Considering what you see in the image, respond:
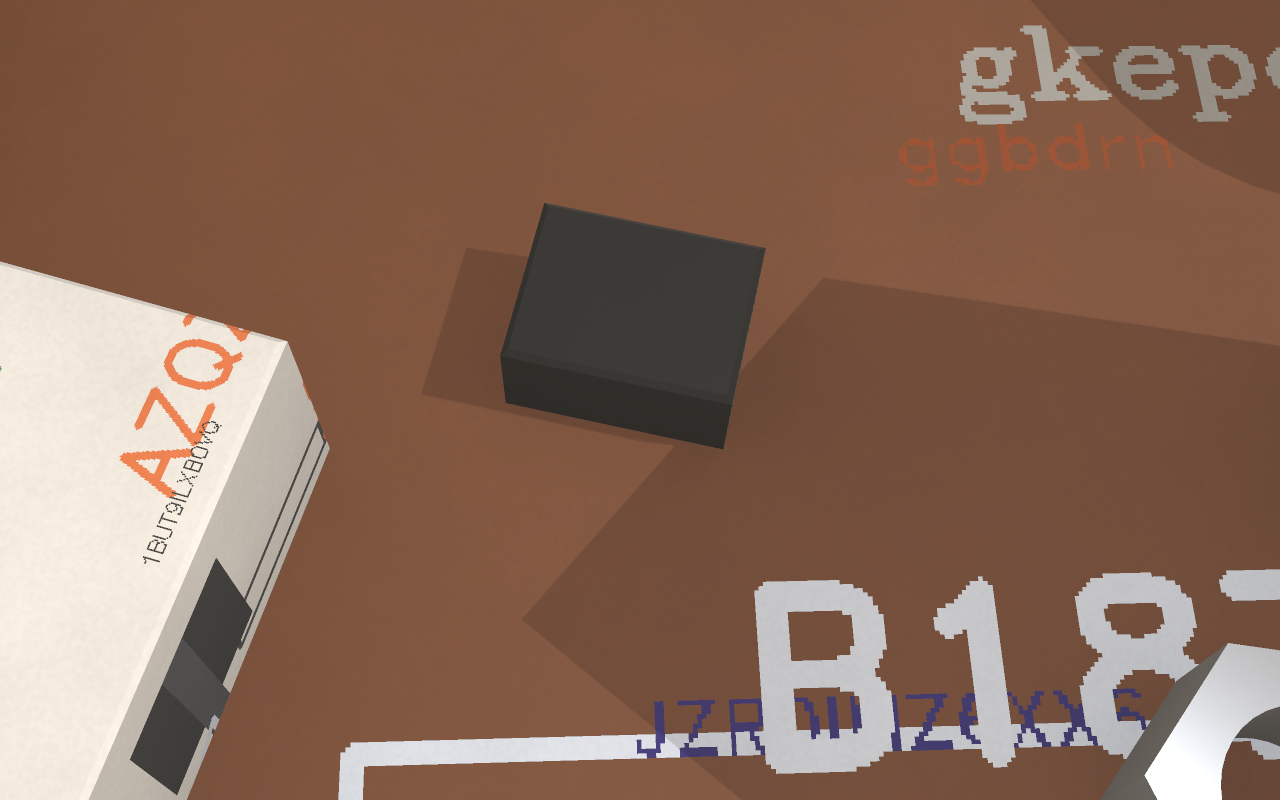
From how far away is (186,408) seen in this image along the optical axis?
0.647ft

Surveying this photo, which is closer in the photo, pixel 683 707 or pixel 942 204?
pixel 683 707

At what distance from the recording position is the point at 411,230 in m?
0.253

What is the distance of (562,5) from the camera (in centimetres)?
27.3

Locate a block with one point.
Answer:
[631,325]

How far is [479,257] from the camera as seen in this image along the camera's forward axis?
0.251 m

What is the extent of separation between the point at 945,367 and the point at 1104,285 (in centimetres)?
3.1

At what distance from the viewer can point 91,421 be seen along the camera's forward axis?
0.196 m

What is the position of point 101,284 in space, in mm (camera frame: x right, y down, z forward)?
(-86, -18, 247)

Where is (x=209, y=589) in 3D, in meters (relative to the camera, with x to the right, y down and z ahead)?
(-0.055, 0.024, 0.199)

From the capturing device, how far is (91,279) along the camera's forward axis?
9.74 inches

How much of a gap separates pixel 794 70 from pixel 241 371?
117 mm

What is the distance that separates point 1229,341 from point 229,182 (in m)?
0.165

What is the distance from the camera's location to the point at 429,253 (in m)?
0.251

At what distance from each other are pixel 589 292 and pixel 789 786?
0.251 ft

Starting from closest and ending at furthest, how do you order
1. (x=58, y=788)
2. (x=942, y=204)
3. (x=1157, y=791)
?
(x=58, y=788), (x=1157, y=791), (x=942, y=204)

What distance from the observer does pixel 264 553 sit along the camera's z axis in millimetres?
218

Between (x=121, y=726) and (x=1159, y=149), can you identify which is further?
(x=1159, y=149)
